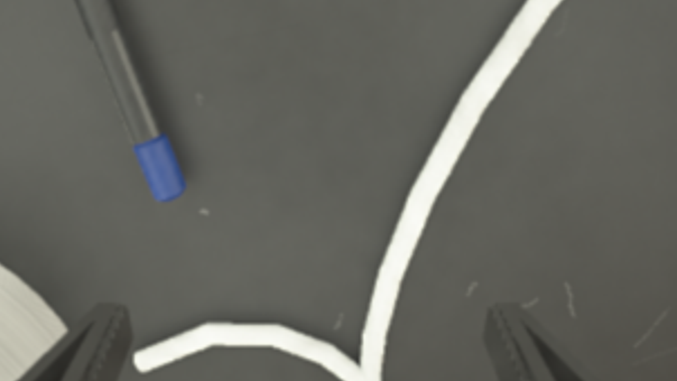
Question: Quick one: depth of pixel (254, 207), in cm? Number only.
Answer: 13.4

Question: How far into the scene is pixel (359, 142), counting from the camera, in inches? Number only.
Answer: 5.1

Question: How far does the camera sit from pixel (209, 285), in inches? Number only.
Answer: 5.6

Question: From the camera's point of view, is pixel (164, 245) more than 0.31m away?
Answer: No

